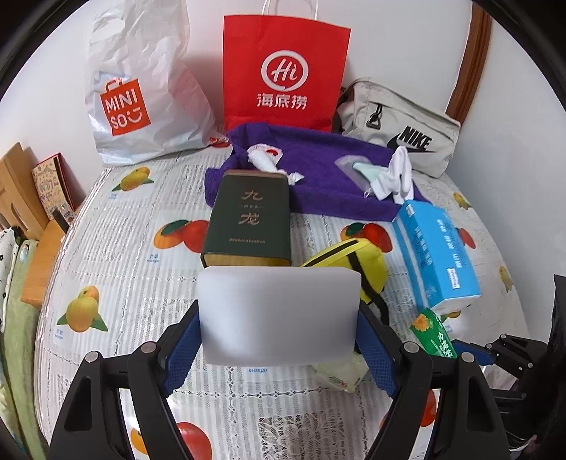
Is it the case that the blue tissue box at x=435, y=247 is closer to the camera than the Nike bag at x=399, y=127? yes
what is distance of the white sock at x=396, y=173 to the camera
Round it. ~30 centimetres
Compared with the Miniso bag at x=141, y=99, is pixel x=332, y=317 farther from the camera? no
Depth check: which is nearer the camera, the white foam block at x=279, y=301 or the dark green tin at x=251, y=216? the white foam block
Is the purple towel at x=318, y=166 nearer the camera than the pale green wipes pack at x=339, y=375, or is it the reverse? the pale green wipes pack
